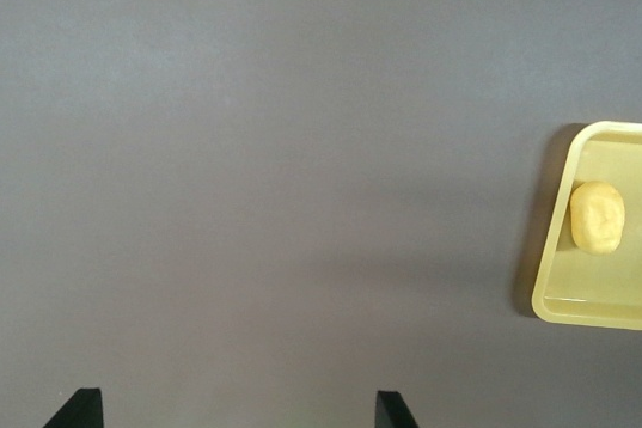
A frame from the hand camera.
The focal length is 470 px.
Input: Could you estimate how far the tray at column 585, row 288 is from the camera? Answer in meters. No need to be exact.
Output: It's about 0.61 m away.
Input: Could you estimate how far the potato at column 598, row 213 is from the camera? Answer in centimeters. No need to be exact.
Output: Roughly 55 cm.
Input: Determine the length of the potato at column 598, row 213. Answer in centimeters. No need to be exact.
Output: It's about 9 cm long.
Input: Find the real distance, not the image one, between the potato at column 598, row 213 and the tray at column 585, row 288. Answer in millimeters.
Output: Somewhere around 119 mm.
